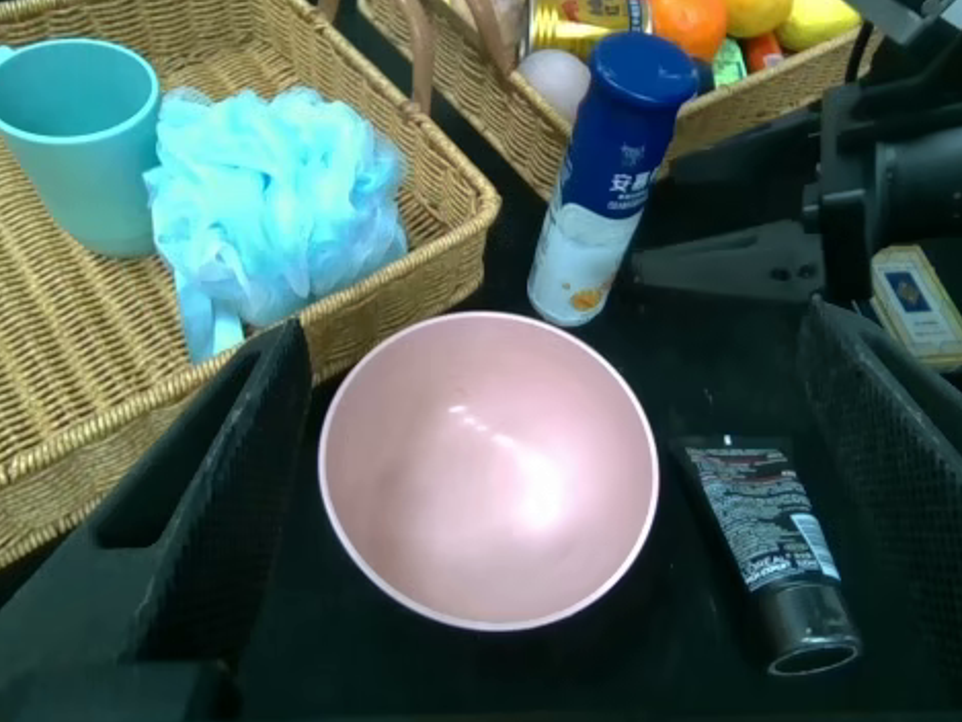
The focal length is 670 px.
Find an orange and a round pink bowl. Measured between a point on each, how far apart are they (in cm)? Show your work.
Orange: pixel (698, 27), depth ≈ 50.6 cm
Round pink bowl: pixel (487, 458), depth ≈ 35.2 cm
Offset across the image ≈ 34.5 cm
Depth offset = 50.6 − 35.2 = 15.4 cm
Distance = √(offset across the image² + depth offset²) = √(34.5² + 15.4²) = 37.8 cm
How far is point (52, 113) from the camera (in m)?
0.348
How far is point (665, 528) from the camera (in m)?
0.356
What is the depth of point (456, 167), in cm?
38.9
